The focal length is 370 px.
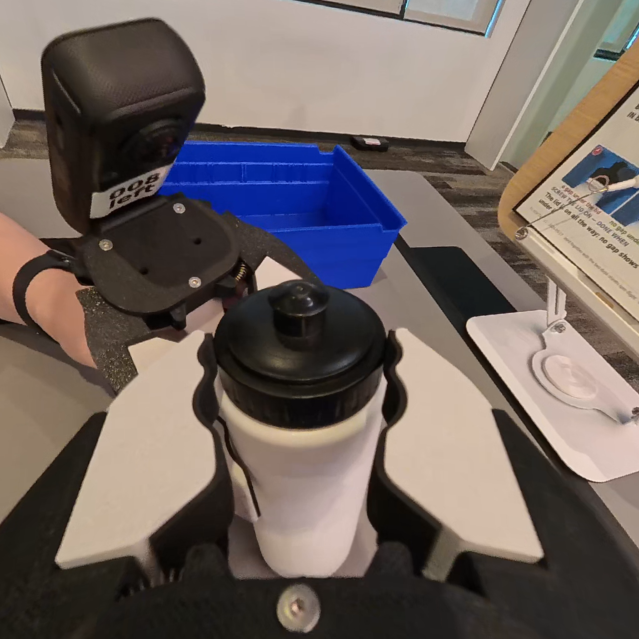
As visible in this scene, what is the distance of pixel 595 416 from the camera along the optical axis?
411 millimetres

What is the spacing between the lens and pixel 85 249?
0.538 ft

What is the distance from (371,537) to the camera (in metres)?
0.277

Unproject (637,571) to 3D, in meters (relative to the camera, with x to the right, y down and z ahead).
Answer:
(0.265, 0.214, 0.298)

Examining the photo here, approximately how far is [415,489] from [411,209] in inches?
27.25

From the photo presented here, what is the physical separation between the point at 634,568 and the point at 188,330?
40.6cm

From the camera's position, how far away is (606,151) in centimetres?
35.6

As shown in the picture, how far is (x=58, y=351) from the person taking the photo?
0.347 meters

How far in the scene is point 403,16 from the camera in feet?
8.874

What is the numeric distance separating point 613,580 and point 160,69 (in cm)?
15.8

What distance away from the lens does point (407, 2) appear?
2670 mm

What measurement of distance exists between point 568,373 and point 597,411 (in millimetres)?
49

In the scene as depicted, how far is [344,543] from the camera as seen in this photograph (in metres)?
0.197

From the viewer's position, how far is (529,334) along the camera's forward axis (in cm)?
49.3

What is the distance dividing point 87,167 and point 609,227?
0.390 metres

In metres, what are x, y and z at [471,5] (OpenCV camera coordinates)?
(1.032, -2.133, 2.804)

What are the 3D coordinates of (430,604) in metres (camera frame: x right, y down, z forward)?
(0.015, 0.040, 0.048)

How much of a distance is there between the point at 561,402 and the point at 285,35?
284.0 centimetres
